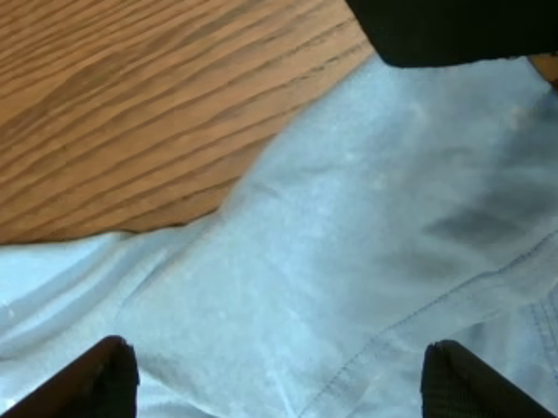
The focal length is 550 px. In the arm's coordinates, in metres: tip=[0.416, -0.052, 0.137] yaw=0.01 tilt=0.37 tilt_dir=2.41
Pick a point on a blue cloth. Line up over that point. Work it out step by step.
Blue cloth: pixel (396, 236)
Where the gripper would land: (373, 194)
Error right in the picture ≈ 0.011 m
Error up in the picture ≈ -0.018 m
Picture right, in the arm's axes = (cos(yaw), sin(yaw)) = (cos(0.01), sin(0.01)) = (1.000, 0.010)
Picture up, in the arm's axes = (-sin(yaw), cos(yaw)) = (-0.010, 1.000)
Move = error right × picture right + error up × picture up = 0.011 × (1.000, 0.010) + (-0.018) × (-0.010, 1.000) = (0.011, -0.018) m
Goal = tip + move = (0.416, -0.052) + (0.011, -0.018) = (0.427, -0.070) m
Length of the move = √(0.011² + (-0.018)²) = 0.021 m
Lined up before moving (within 0.02 m)? 0.021 ≥ 0.02, so no
